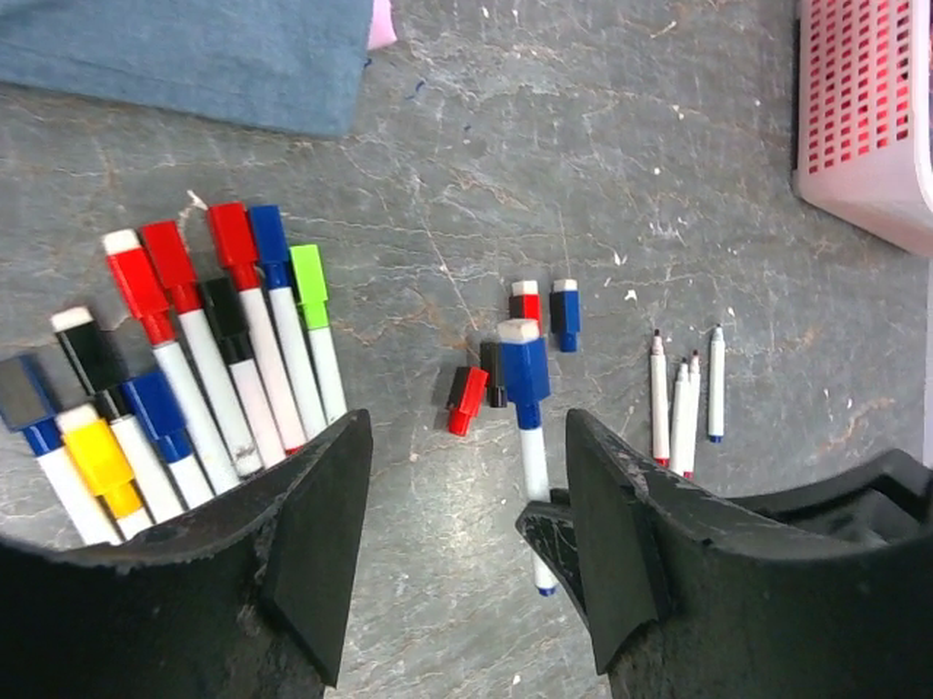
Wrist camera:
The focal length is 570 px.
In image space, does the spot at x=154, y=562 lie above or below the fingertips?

Below

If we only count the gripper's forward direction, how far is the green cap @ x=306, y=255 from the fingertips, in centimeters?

9.9cm

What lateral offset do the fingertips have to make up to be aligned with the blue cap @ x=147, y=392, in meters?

0.114m to the left

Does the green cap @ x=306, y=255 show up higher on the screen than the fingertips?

Yes

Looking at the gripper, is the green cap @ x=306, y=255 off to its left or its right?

Left

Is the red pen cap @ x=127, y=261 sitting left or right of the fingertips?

Left

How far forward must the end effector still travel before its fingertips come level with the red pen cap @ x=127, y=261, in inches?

2.8in

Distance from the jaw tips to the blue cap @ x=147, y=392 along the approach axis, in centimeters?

3.7cm

